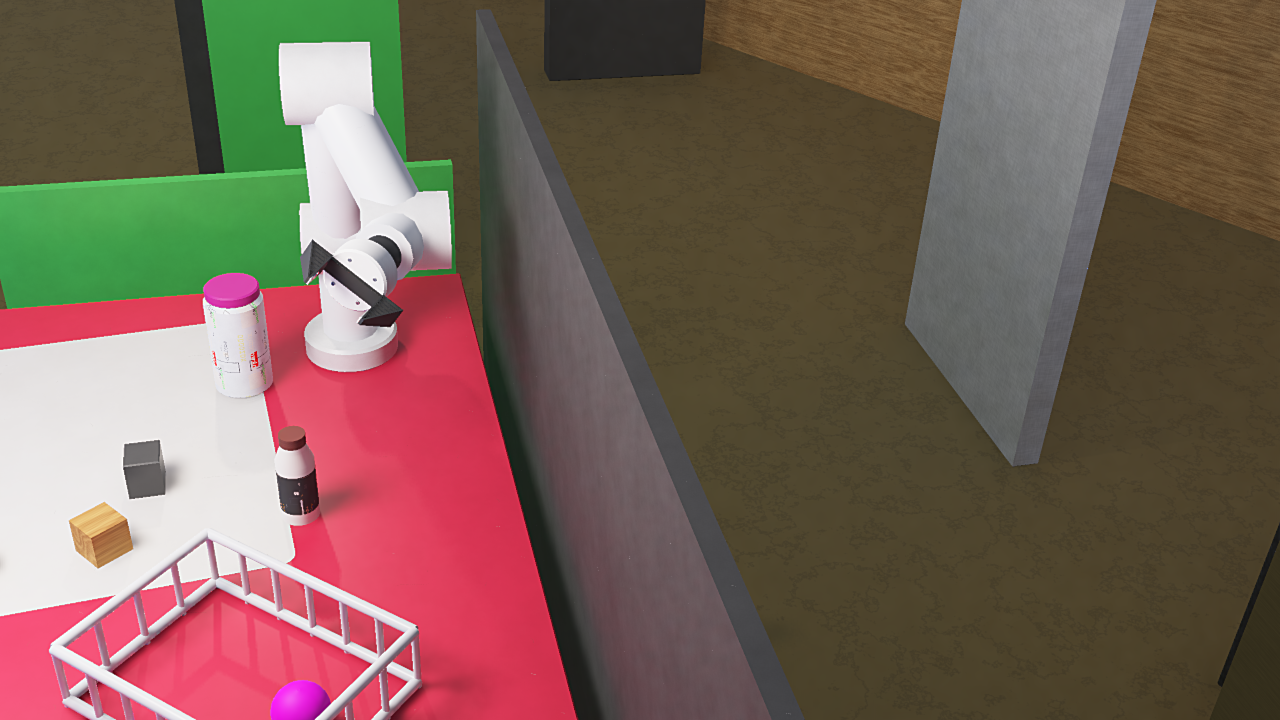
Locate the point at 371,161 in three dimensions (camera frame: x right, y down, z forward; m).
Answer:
(-0.313, -0.231, 1.594)

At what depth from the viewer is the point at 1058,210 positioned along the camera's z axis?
9.241 ft

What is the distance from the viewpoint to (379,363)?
185.2cm

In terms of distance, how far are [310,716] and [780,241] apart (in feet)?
9.416

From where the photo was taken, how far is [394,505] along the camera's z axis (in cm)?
161.5

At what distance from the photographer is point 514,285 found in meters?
1.758

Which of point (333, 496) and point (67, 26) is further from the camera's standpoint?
point (67, 26)

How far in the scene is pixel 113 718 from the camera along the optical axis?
1314 mm

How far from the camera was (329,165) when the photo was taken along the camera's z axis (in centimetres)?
166.1

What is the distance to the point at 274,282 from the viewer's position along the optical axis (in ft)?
7.155

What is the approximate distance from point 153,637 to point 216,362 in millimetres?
444

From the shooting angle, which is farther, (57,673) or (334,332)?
(334,332)

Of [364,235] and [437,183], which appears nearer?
[364,235]

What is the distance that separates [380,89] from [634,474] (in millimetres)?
2030

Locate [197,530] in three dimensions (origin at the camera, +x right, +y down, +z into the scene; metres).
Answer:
(-0.504, 0.194, 1.561)

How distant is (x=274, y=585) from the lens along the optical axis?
55.97 inches

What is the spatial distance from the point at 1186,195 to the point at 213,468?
3489 mm

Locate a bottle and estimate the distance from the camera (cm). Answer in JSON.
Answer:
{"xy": [296, 477], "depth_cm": 153.9}

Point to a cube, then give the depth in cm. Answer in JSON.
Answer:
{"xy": [101, 534], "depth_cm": 148.6}
